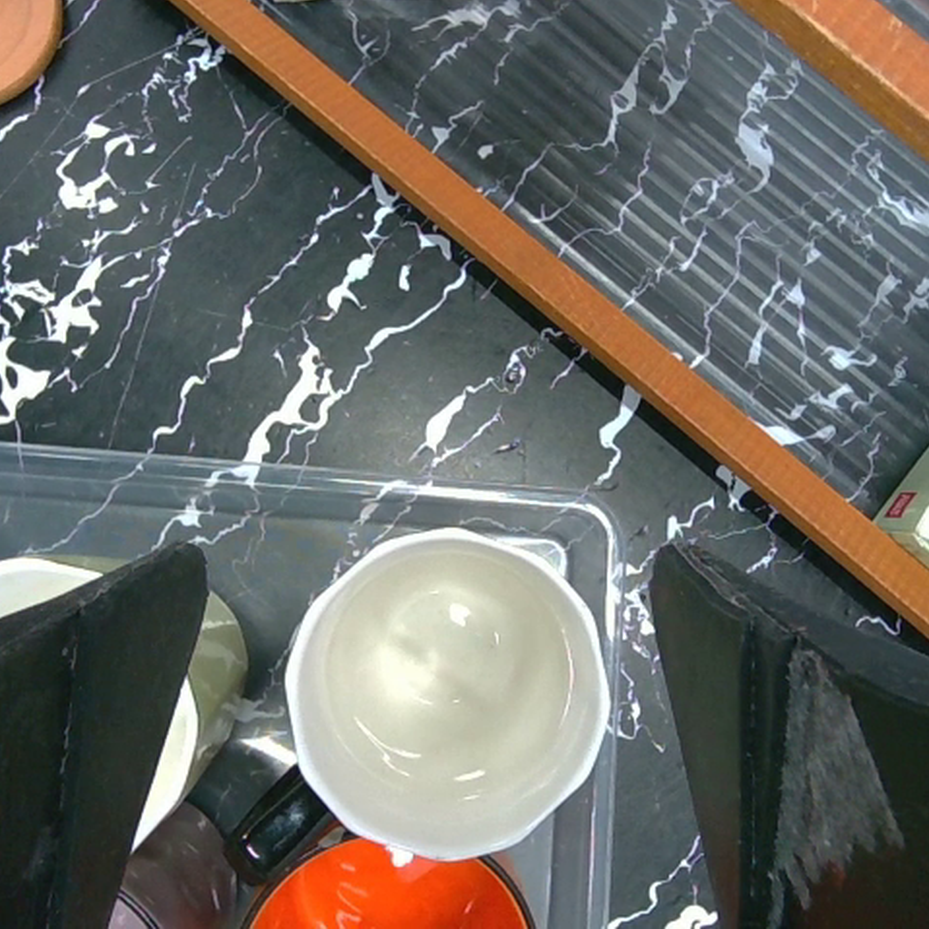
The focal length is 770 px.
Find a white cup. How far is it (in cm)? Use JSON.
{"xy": [495, 743], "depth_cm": 21.7}
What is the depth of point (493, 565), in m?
0.209
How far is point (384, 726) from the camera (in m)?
0.212
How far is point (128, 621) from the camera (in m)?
0.112
